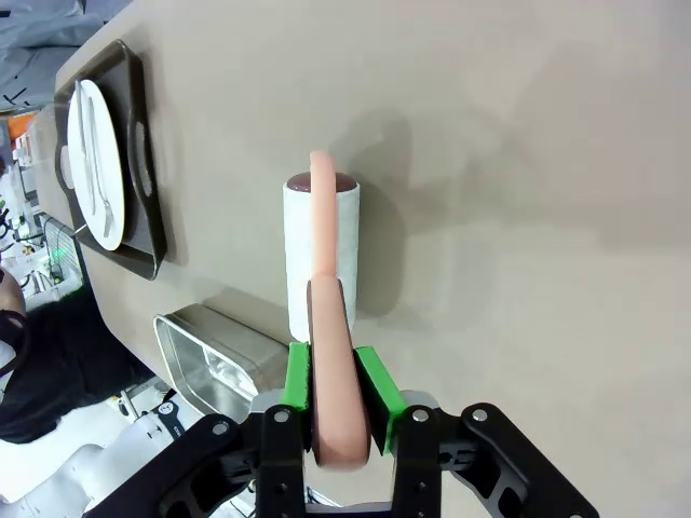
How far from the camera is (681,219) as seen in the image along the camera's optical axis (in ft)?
0.44

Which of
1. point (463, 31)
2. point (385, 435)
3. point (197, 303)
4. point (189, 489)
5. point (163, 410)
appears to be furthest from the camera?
point (163, 410)

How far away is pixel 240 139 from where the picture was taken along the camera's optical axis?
29.2 cm

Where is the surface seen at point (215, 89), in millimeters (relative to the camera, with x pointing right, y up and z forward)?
(-109, 147, 288)

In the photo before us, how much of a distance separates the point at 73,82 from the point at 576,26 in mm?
617

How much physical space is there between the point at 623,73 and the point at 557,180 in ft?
0.21

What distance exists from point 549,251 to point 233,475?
174 mm

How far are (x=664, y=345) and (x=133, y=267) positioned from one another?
1.814 feet

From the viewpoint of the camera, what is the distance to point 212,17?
262mm

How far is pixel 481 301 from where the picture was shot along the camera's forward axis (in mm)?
219

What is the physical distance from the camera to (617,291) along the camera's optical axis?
0.544 feet

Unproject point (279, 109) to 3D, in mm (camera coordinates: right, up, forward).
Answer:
(-47, 110, 257)

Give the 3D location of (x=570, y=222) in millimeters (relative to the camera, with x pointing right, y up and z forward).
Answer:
(110, 21, 171)

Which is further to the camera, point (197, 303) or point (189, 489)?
point (197, 303)

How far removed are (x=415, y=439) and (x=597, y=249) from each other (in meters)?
0.14

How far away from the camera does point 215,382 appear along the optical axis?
454 millimetres

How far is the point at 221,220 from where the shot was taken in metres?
0.35

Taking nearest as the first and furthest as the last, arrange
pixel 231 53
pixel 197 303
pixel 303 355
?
pixel 303 355
pixel 231 53
pixel 197 303

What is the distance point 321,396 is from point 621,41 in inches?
7.59

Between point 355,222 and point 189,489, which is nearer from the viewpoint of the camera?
point 189,489

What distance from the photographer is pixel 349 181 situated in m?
0.22

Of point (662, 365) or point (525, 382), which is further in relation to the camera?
point (525, 382)

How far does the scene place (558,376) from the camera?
202 millimetres
